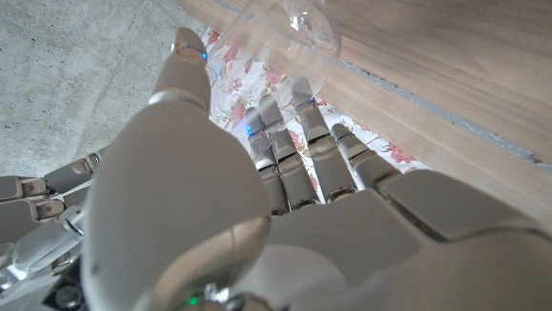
Does pixel (348, 39) or pixel (76, 13) sit farther from the camera?
pixel (76, 13)

I need to know: is pixel (403, 78) nearer the camera than pixel (403, 153) is? Reply YES or NO.
YES.

in the picture how much farther away pixel (449, 134) is than pixel (435, 86)
I need it in cm.
6.1

